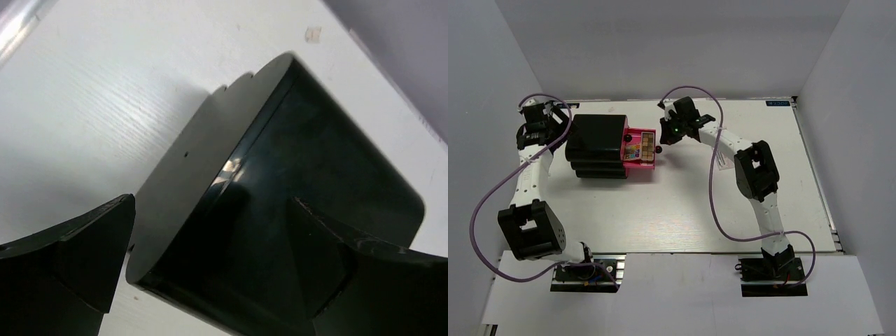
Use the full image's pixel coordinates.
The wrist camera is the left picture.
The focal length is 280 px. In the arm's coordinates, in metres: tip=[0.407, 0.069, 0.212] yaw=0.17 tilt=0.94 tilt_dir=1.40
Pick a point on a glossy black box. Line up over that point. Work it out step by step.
Glossy black box: at (315, 161)
Where the gripper would land: (198, 198)
Error right in the image ≈ 0.080 m
Error up in the image ≈ 0.023 m
Image right, in the arm's axes = (cos(yaw), sin(yaw)) = (cos(0.17), sin(0.17)) = (0.986, 0.169)
Image up, in the arm's axes = (-sin(yaw), cos(yaw)) = (-0.169, 0.986)
Move = error right × image right + error up × image up = 0.080 × (0.986, 0.169) + 0.023 × (-0.169, 0.986) = (0.075, 0.036) m
Goal = tip + move = (0.407, 0.069) + (0.075, 0.036) = (0.482, 0.105) m
Distance to move = √(0.075² + 0.036²) = 0.083 m
Already lined up (within 0.02 m)? 0.083 ≥ 0.02, so no
